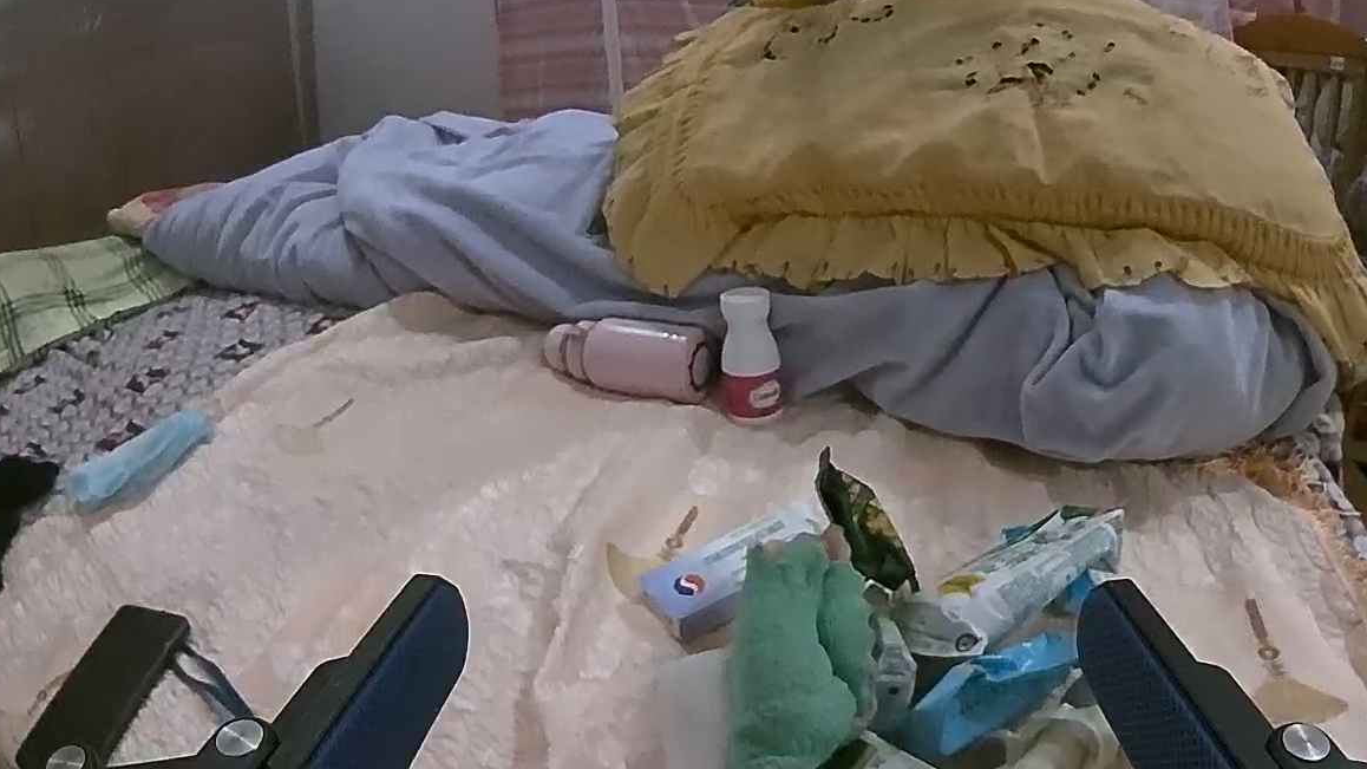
Input: Locate the blue blanket and estimate the distance from the camera (inches).
Output: (1079, 373), 18.0 inches
Input: Find the yellow cover. Give the pixel, then the depth in inches.
Output: (973, 149), 19.9 inches
